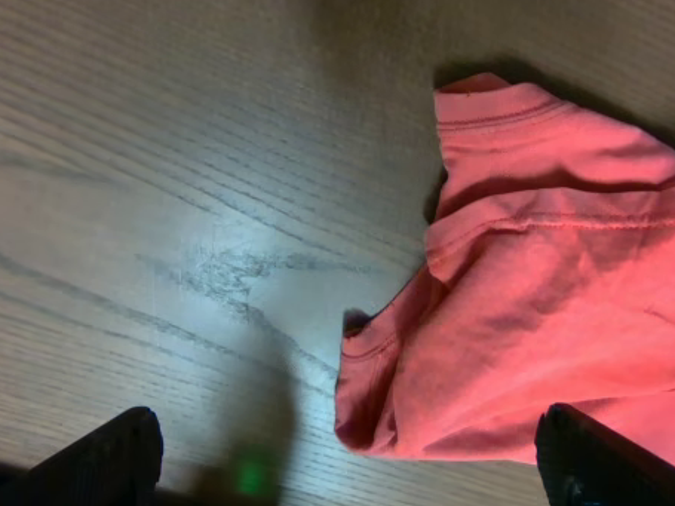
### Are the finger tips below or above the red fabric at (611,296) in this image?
The finger tips appear below the red fabric at (611,296) in the image.

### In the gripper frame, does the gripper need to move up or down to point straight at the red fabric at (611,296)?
You'd move down.

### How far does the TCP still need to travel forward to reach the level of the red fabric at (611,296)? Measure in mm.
146 mm forward.

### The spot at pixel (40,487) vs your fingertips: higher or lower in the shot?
The spot at pixel (40,487) is lower in the shot.

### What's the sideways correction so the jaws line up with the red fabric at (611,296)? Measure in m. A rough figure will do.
Probably 0.14 m to the right.

